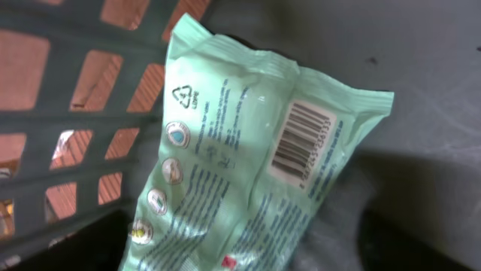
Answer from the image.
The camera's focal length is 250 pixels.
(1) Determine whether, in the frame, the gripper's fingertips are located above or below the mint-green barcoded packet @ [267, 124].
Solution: Below.
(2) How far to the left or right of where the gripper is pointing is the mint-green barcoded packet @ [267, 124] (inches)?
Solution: 0.4 inches right.
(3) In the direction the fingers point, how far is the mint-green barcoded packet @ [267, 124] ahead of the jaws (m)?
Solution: 0.010 meters.
